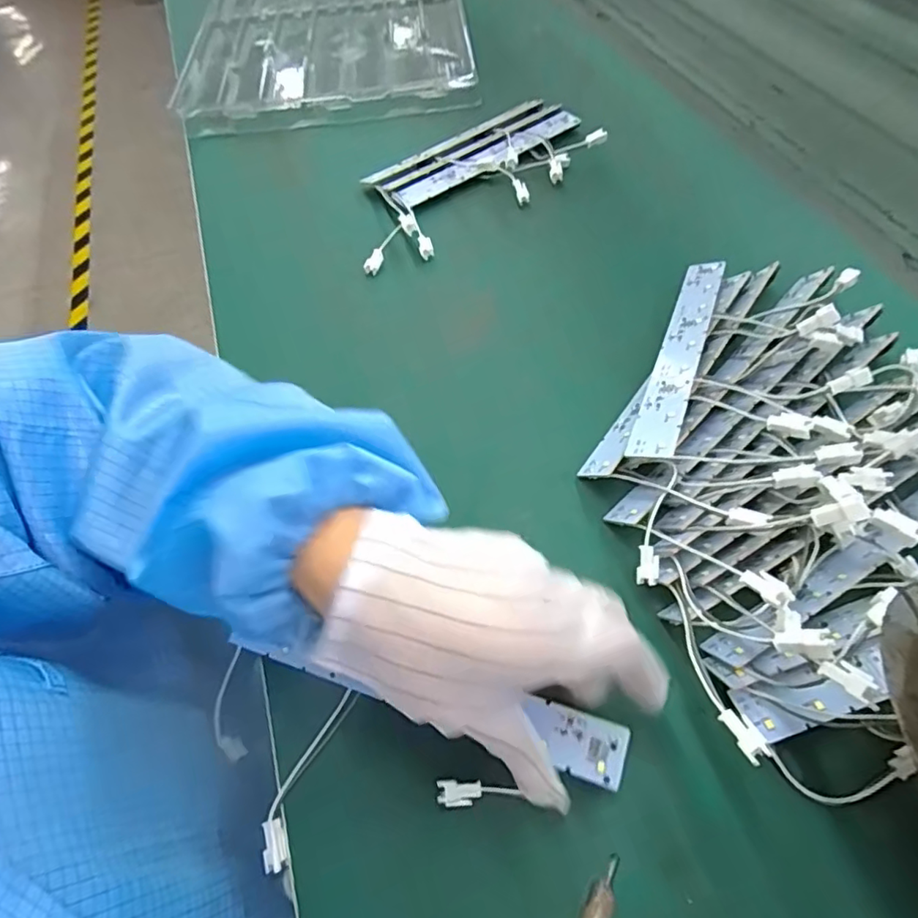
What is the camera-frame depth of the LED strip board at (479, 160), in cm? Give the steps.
Edges: (398, 202), (576, 116)
True size across the view ≈ 17.7 cm
Size in pixels = √((576 − 398)² + (202 − 116)²) = 198 px
Focal length ≈ 550 px
Depth = focal length × true size / size in pixels = 550 × 17.7 / 198 = 49.2 cm
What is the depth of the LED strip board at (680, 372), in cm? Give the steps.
Edges: (709, 262), (647, 458)
True size across the view ≈ 12.6 cm
Size in pixels = √((709 − 647)² + (458 − 262)²) = 206 px
Depth = focal length × true size / size in pixels = 550 × 12.6 / 206 = 33.6 cm
